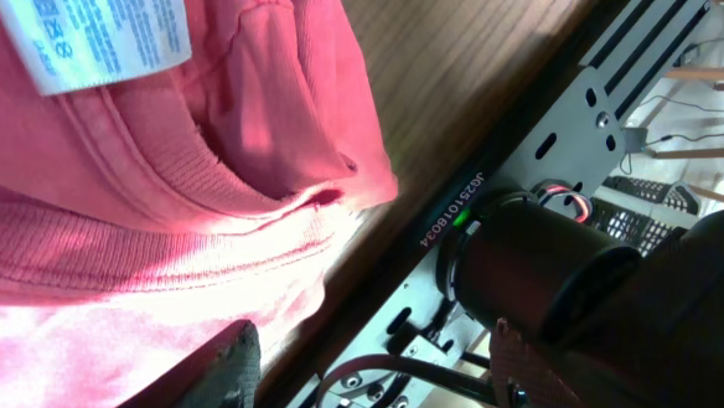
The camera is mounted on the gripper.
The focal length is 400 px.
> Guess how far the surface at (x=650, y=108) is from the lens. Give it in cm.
147.4
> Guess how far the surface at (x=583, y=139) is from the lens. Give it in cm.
20.3
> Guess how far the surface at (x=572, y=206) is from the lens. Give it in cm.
20.8
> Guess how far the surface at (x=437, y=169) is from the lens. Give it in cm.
20.5
